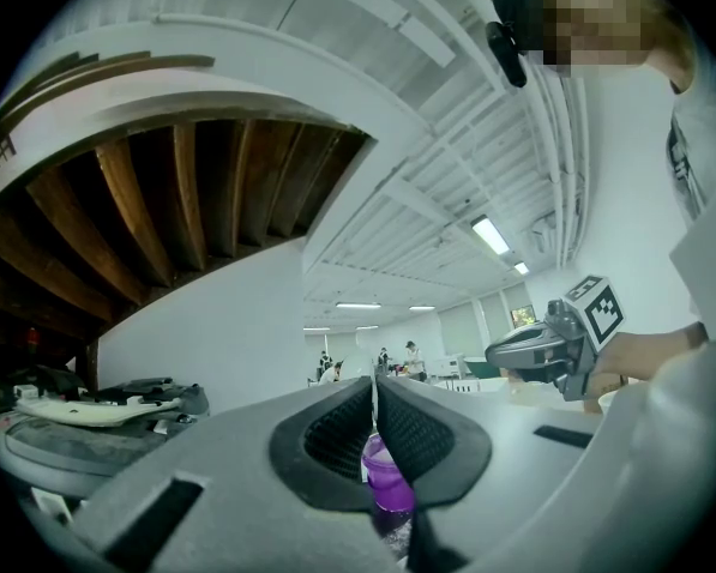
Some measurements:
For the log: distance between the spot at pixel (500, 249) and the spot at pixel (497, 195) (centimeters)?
84.0 centimeters
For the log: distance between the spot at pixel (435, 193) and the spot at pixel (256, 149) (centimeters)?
162.2 centimeters
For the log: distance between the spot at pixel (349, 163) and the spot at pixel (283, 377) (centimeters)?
179.8 centimeters
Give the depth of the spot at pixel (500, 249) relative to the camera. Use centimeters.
211.0 centimeters
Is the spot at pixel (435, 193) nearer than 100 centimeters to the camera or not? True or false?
False
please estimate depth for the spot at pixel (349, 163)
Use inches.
47.8 inches
